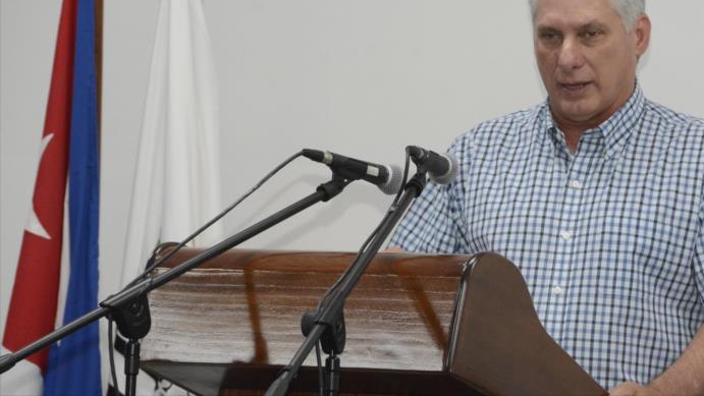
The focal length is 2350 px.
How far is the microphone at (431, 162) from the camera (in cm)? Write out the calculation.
Edge pixels: (407, 154), (457, 170)
Real size across the line of sight ≈ 6.5 cm
Size in pixels = √((457 - 407)² + (170 - 154)²) = 52 px
Distance from the camera = focal length · real size / size in pixels = 2350 · 6.5 / 52 = 293.8 cm
